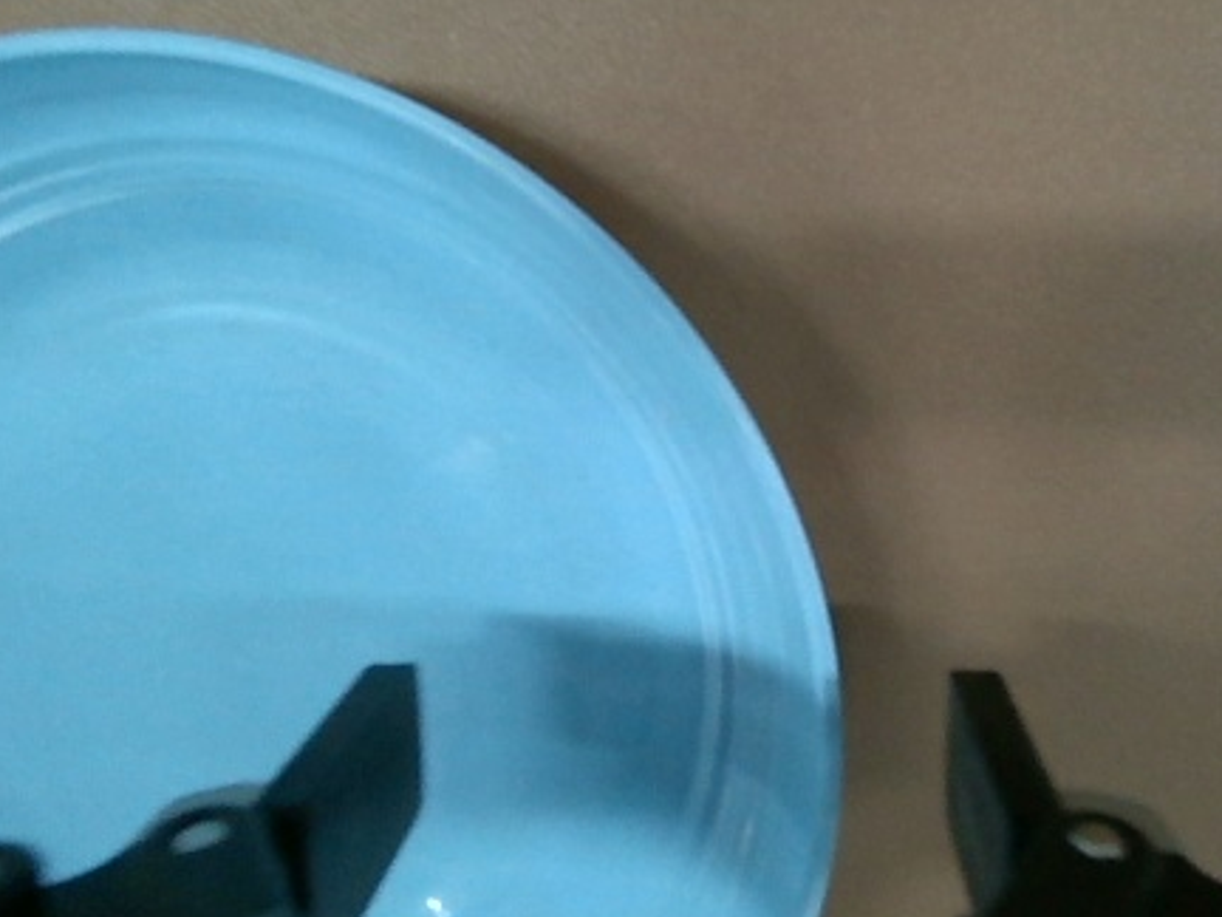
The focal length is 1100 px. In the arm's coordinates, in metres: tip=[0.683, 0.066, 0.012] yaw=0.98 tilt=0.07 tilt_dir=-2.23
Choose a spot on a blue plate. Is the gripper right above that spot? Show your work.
Blue plate: at (224, 479)
Where the gripper would land: (696, 697)
Gap right in the image ~ -0.074 m
Gap up in the image ~ 0.033 m
Image right, in the arm's axes = (cos(yaw), sin(yaw)) = (cos(0.98), sin(0.98)) = (0.557, 0.830)
Image up, in the arm's axes = (-sin(yaw), cos(yaw)) = (-0.830, 0.557)
Move = gap right * image right + gap up * image up = -0.074 * (0.557, 0.830) + 0.033 * (-0.830, 0.557) = (-0.069, -0.043) m
New position = tip + move = (0.683, 0.066) + (-0.069, -0.043) = (0.614, 0.023) m
Distance to move = sqrt((-0.069)**2 + (-0.043)**2) = 0.081 m
Lined up (within 0.02 m)? 0.081 >= 0.02, so no
